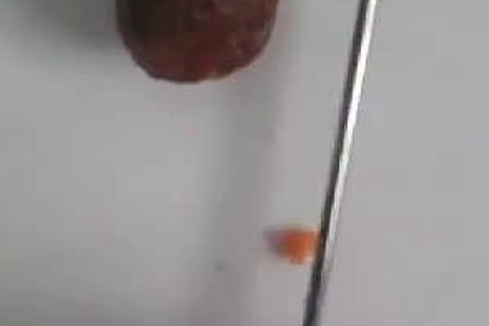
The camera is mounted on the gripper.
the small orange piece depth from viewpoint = 0.12 m
